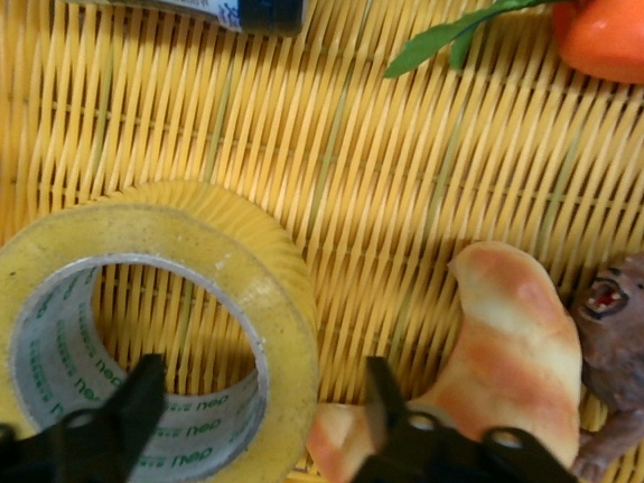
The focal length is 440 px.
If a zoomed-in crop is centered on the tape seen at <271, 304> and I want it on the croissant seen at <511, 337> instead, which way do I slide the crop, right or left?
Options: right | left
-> right
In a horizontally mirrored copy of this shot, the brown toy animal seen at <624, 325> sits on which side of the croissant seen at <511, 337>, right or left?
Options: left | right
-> left
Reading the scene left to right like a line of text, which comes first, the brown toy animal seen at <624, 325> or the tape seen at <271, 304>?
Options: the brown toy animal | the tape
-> the tape
